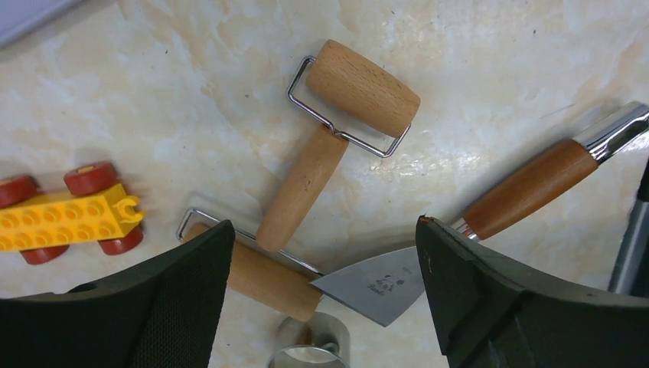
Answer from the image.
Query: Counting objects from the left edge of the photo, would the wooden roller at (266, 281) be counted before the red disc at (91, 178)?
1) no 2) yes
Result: 1
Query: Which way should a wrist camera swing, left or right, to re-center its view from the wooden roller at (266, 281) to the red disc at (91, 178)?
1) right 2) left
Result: 2
